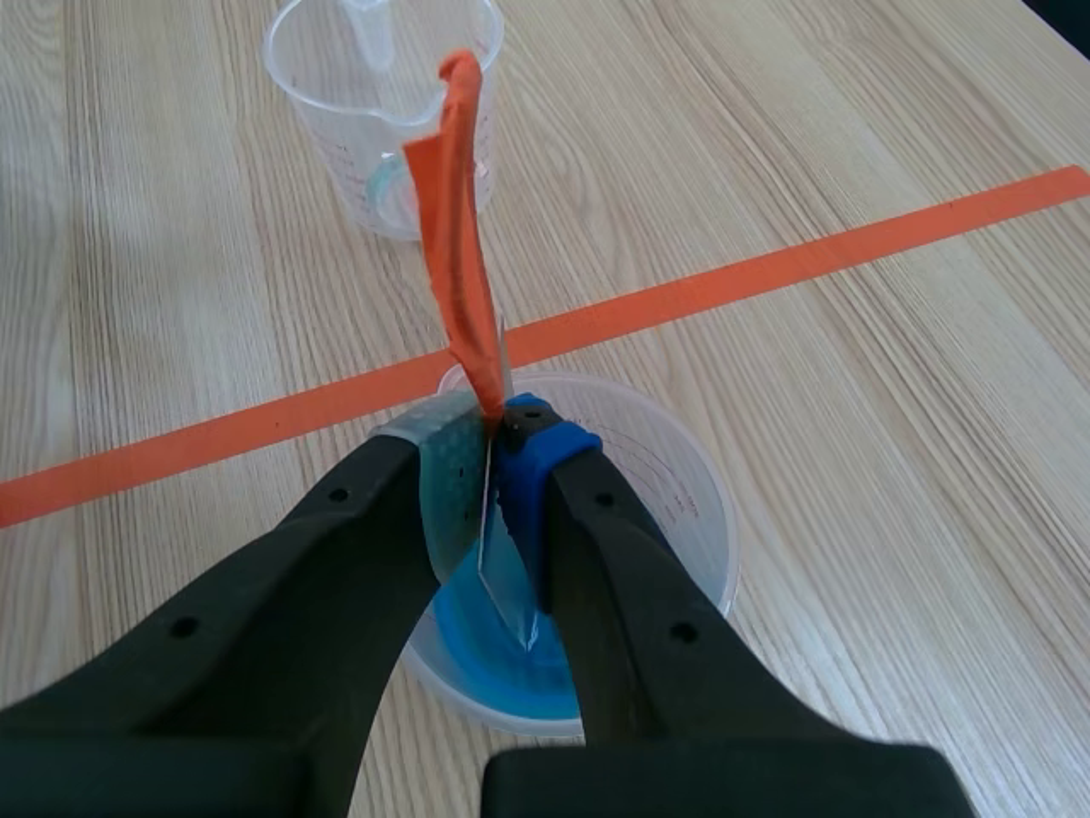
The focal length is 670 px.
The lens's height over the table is 253mm.
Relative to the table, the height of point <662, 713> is 191mm.
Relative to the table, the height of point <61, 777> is 202mm.
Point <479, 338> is 159mm above the table.
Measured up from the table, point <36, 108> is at 0mm.
